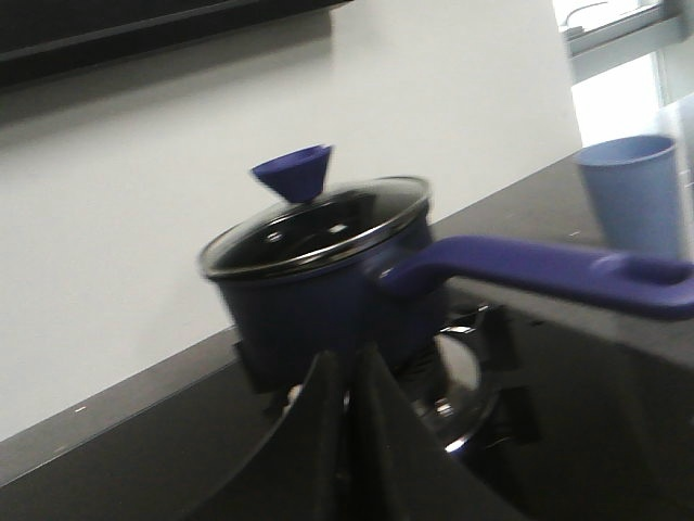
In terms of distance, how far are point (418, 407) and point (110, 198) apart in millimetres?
374

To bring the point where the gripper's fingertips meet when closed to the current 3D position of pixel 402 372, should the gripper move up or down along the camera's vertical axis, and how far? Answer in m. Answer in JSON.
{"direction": "down", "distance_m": 0.051}

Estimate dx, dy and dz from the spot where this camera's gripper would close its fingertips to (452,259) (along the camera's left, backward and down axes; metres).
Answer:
(-0.049, -0.134, -0.023)

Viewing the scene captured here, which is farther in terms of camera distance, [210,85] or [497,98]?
[497,98]

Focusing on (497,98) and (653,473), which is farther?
(497,98)

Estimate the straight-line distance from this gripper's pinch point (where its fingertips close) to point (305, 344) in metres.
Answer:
0.21

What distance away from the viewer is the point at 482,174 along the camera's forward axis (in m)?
0.79

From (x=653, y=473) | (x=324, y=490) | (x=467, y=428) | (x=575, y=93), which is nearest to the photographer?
(x=324, y=490)

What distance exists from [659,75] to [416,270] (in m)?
1.83

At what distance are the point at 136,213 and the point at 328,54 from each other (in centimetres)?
28.5

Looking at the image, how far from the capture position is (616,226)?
48.8cm

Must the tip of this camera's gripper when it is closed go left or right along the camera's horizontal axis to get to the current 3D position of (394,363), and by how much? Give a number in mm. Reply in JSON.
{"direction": "right", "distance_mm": 29}

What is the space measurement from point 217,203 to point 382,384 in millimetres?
521

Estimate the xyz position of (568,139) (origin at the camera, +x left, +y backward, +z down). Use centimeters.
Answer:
(-36.3, -88.5, -16.3)

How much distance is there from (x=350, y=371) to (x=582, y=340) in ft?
1.20

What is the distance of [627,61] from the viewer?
152.6cm

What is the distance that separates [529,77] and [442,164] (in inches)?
8.34

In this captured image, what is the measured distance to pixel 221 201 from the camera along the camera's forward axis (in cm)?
59.2

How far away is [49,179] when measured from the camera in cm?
50.9

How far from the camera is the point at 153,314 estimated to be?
57.4cm

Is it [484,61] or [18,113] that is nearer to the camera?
[18,113]

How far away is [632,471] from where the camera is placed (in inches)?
11.59

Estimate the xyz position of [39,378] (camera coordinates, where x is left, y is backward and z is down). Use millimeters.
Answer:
(302, -530, 137)

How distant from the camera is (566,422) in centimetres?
34.1

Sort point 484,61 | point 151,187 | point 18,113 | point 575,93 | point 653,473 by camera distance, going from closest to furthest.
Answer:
point 653,473
point 18,113
point 151,187
point 484,61
point 575,93

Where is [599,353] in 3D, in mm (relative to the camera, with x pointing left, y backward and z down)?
(-185, -396, 84)

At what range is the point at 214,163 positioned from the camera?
583 mm
